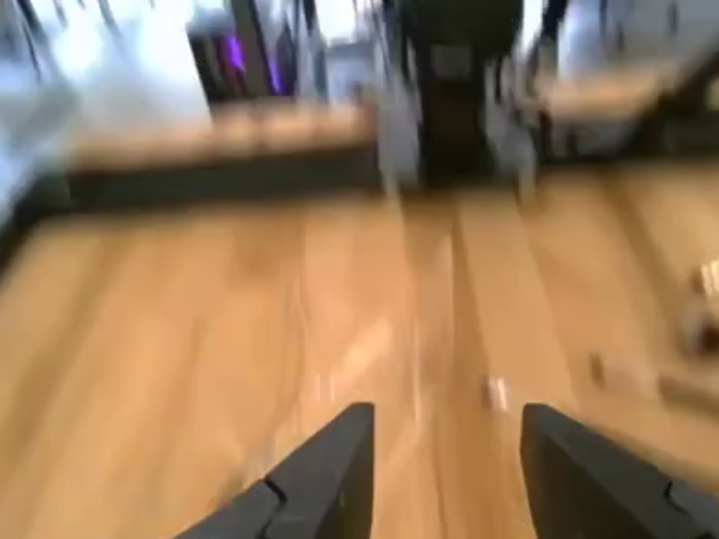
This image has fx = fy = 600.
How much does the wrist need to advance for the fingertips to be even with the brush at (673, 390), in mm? 194 millimetres.
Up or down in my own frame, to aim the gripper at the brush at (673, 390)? Down.
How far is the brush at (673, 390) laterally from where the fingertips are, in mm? 138 millimetres right.
